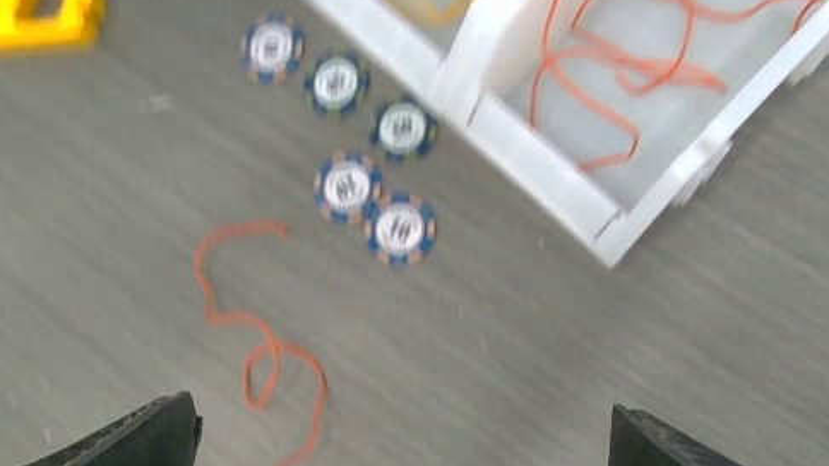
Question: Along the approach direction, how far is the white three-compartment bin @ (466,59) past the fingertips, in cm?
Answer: 25.5 centimeters.

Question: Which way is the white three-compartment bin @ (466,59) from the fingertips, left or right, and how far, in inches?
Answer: 1.1 inches right.

